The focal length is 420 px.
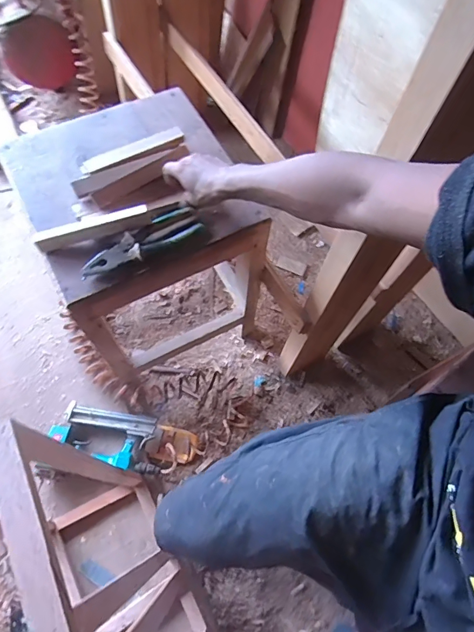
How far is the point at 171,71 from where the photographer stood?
4.071 feet

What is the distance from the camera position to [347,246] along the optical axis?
0.608m

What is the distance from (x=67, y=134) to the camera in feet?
2.473

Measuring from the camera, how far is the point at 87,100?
1.301 meters

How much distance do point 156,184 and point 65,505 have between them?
0.716 metres

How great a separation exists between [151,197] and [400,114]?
0.417 m

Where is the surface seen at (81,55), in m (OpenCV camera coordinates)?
(-0.455, -0.768, 1.280)

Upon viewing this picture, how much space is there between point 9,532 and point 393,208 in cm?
38.8

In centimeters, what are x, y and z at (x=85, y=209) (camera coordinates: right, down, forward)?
(-23.1, -16.2, 66.3)

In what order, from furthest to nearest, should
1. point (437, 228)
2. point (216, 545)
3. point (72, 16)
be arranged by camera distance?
point (72, 16), point (216, 545), point (437, 228)

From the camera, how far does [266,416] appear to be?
3.421ft

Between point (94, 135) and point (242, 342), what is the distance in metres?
0.602

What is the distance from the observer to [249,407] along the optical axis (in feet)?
3.438

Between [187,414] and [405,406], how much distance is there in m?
0.671

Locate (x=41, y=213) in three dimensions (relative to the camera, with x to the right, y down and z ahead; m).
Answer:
(-0.303, -0.159, 0.678)

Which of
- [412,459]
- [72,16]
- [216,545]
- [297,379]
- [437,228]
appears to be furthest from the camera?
[72,16]

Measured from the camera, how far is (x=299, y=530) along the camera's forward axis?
1.517 ft

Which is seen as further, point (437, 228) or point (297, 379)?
point (297, 379)

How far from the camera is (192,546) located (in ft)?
1.696

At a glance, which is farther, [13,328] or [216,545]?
[13,328]

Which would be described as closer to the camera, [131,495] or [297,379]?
[131,495]

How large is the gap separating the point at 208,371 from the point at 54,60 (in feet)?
3.324

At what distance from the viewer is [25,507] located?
32.2cm
